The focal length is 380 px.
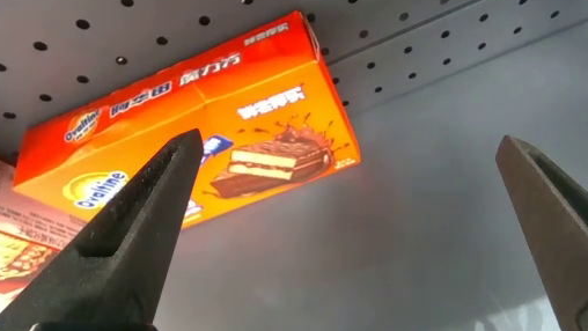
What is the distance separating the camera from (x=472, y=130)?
0.235 m

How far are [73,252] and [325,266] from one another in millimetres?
167

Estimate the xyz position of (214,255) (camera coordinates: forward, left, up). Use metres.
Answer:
(0.258, 0.053, -0.060)

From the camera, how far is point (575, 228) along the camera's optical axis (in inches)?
3.22

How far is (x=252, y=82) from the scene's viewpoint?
6.88 inches

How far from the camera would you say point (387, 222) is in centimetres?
22.8

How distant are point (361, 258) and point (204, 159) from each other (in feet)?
0.354

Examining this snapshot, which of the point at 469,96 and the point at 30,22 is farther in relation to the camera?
the point at 469,96

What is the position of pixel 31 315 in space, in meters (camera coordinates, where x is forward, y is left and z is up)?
(0.070, 0.047, -0.027)

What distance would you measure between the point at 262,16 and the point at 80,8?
8.2cm

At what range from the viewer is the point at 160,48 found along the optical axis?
0.197 meters

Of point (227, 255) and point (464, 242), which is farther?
point (227, 255)

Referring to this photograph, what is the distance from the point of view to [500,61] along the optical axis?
248 mm

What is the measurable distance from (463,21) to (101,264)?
226 millimetres

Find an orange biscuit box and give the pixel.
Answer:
(191, 129)

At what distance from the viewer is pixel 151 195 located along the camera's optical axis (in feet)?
0.316

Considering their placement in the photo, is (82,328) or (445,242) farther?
(445,242)

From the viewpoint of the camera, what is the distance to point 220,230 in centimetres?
26.6
